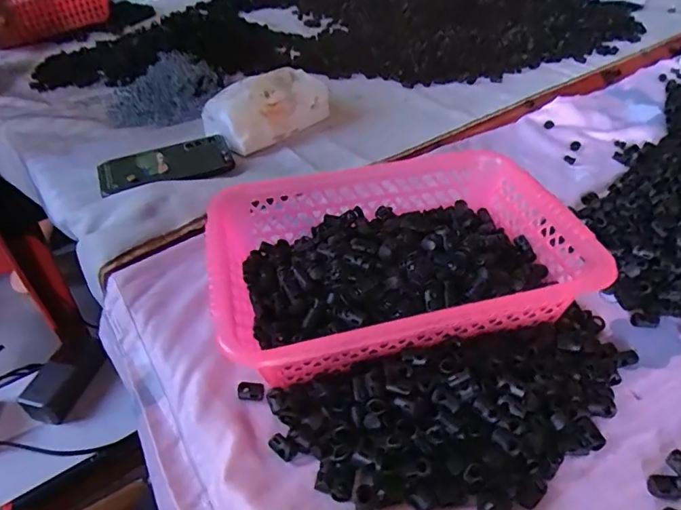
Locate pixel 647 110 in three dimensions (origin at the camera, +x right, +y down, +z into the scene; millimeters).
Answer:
(470, -221, 771)

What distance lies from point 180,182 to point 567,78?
0.698 m

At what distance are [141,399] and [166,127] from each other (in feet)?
1.460

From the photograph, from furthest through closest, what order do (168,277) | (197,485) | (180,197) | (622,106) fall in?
1. (622,106)
2. (180,197)
3. (168,277)
4. (197,485)

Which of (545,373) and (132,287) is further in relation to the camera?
(132,287)

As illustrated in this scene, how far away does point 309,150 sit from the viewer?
675mm

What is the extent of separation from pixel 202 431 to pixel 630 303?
0.379 metres

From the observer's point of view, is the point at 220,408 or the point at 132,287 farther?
the point at 132,287

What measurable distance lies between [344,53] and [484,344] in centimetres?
68.0

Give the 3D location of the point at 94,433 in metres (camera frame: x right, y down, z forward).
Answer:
(-0.351, 0.255, 0.719)

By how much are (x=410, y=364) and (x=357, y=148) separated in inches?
15.69

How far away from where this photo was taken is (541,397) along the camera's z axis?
1.178ft

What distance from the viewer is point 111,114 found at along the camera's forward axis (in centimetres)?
74.9

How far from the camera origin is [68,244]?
3.981 ft

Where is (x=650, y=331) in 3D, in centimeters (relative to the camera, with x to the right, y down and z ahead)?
(26.3, 6.5, 42.8)

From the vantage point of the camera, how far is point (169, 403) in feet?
1.316

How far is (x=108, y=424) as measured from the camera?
0.726m

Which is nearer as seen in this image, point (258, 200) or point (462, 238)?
point (462, 238)

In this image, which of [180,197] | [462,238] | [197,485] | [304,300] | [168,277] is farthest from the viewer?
[180,197]

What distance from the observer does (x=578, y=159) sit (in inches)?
25.69

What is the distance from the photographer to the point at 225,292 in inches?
15.29

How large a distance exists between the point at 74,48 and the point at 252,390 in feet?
2.867

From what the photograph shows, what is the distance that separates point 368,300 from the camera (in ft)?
1.287
